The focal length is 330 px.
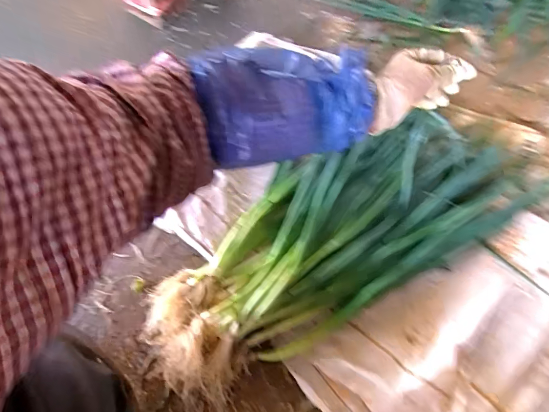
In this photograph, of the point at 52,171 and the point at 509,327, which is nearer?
the point at 52,171

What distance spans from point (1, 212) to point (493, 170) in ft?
2.607

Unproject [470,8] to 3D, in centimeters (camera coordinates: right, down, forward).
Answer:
(56.3, -56.8, 91.4)

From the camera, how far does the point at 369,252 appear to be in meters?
0.606

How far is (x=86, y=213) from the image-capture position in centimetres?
20.4

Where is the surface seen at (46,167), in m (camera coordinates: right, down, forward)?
(-0.126, -0.021, 0.184)

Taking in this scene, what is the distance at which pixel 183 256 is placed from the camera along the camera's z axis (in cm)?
68.5

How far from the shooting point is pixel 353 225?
62.6cm

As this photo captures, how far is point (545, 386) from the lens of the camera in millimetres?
561

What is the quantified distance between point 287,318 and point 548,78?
35.54 inches

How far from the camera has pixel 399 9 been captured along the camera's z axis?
0.912 m

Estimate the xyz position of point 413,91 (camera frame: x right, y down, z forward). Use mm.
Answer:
(169, -139, 390)

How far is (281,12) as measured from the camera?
0.935m

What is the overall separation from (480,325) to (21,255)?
26.28 inches

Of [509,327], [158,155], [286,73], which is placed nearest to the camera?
[158,155]

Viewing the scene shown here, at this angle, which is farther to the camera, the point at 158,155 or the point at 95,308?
the point at 95,308

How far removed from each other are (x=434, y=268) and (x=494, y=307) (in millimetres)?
118

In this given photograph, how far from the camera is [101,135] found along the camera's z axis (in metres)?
0.215

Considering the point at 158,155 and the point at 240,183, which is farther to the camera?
the point at 240,183

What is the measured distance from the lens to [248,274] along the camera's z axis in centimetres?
63.1

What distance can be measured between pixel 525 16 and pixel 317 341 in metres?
1.064

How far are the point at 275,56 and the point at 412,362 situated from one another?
0.543 m

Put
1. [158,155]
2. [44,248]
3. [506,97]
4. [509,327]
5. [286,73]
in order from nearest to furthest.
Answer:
[44,248], [158,155], [286,73], [509,327], [506,97]
